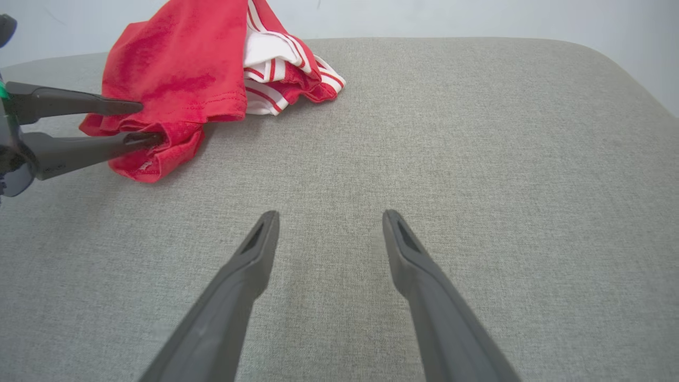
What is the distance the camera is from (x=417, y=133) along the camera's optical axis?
217 millimetres

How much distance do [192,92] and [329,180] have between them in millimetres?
127

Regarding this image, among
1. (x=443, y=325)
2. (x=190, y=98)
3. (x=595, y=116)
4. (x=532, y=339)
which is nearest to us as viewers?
(x=443, y=325)

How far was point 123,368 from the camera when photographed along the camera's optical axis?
140 mm

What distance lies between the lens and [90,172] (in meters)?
0.208

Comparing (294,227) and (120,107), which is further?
(120,107)

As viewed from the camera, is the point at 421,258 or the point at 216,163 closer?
the point at 421,258

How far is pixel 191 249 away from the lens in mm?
170

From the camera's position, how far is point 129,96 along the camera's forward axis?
22.0 cm

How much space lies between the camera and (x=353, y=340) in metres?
0.142

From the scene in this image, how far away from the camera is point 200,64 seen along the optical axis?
19.6 cm

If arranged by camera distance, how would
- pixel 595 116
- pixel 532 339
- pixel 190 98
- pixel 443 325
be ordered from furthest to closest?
pixel 595 116 > pixel 190 98 > pixel 532 339 > pixel 443 325

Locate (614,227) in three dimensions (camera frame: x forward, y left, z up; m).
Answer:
(0.168, -0.187, -0.026)

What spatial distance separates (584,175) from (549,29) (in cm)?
43.5

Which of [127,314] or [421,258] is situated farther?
[127,314]

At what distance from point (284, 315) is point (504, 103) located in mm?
259

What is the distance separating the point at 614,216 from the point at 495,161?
8.6 centimetres

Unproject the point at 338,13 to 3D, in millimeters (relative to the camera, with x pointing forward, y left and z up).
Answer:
(474, 0, 324)

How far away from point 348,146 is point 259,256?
14.4 cm

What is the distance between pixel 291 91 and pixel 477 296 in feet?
0.649

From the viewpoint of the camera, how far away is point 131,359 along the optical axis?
0.142 m

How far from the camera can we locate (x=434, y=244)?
165 mm

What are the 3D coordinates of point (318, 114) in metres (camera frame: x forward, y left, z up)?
(0.233, 0.018, 0.067)
